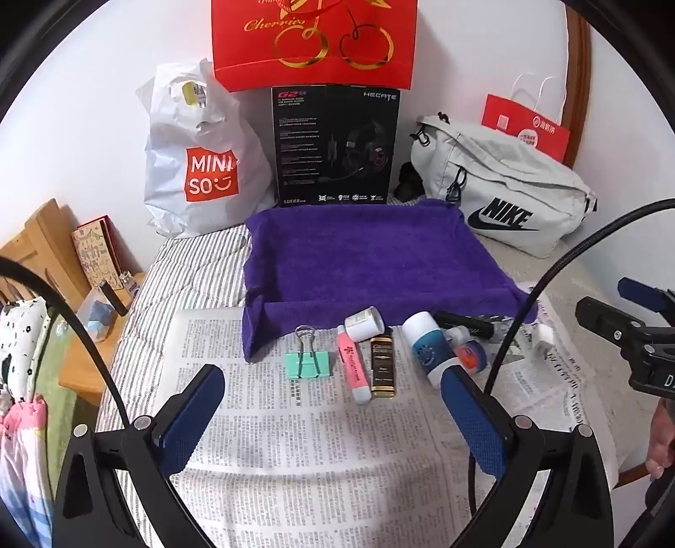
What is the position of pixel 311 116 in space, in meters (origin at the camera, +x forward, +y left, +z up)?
(0.347, 0.035, 0.286)

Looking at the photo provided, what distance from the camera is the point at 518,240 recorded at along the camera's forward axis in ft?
1.282

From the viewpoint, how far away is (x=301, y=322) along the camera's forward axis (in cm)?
27.3

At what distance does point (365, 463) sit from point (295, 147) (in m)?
0.449

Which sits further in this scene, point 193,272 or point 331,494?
point 193,272

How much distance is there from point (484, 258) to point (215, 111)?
425mm

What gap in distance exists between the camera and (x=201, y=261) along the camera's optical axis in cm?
36.7

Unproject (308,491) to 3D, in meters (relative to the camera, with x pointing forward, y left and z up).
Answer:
(0.164, 0.020, -0.161)

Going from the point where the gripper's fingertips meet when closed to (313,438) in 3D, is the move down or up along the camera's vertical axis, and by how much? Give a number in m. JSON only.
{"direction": "down", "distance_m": 0.093}

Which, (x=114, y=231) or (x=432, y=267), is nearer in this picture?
(x=432, y=267)

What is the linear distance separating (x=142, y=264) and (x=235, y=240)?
44.4 centimetres

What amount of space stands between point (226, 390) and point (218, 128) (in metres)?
0.316

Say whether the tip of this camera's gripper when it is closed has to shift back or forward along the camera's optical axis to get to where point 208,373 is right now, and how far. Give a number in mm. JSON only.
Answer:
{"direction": "back", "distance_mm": 38}

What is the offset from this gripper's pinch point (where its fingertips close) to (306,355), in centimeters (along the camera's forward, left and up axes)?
(11.3, 2.6, -2.6)

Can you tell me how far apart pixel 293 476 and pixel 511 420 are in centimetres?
18.3

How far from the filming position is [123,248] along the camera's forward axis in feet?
1.823

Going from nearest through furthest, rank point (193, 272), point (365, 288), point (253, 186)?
point (365, 288) < point (193, 272) < point (253, 186)

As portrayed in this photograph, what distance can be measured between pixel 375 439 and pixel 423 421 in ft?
0.161

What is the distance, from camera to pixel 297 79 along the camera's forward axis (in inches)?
11.47

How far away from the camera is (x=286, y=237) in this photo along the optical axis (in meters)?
0.389

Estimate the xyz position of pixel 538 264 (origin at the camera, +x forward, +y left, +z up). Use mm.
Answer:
(383, -396, 55)

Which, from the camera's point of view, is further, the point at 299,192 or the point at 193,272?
the point at 299,192

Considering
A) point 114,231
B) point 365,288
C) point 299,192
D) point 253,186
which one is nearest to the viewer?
point 365,288

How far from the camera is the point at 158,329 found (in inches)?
10.98

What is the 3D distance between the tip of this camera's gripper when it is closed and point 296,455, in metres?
0.124

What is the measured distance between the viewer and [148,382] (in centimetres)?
22.7

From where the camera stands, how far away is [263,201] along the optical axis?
44.2 centimetres
